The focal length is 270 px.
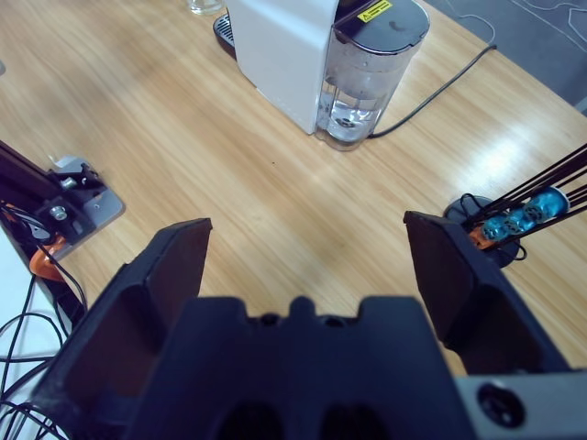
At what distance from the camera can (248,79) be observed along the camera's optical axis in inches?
17.87

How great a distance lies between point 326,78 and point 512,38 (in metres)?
2.111

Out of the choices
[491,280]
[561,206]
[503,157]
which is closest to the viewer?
[491,280]

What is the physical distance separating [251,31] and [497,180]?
0.421 metres

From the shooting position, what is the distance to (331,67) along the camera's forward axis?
1.004 ft

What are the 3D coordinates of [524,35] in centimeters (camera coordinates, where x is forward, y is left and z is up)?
(166.7, -142.0, 126.2)

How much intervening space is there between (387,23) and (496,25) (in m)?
2.127

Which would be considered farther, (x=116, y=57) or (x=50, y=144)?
(x=116, y=57)

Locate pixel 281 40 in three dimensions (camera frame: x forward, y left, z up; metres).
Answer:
(0.329, 0.024, 0.233)

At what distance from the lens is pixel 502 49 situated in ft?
5.267

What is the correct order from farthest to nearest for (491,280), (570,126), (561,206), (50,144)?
(570,126) → (50,144) → (561,206) → (491,280)

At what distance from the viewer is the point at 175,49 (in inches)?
18.28

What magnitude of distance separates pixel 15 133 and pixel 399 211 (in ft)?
1.926

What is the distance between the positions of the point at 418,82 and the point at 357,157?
0.652ft

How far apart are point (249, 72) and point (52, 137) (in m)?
0.310

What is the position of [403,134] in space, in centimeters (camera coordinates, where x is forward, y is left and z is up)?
(44.0, -16.5, 16.0)

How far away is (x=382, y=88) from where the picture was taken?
0.316 meters

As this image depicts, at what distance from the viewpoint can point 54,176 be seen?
328 millimetres

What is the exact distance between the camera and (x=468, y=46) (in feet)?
1.698

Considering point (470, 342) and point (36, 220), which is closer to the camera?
point (470, 342)

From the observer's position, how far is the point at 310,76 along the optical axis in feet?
1.089

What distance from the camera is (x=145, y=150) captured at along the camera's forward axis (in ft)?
1.308

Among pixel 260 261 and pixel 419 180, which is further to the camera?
pixel 419 180
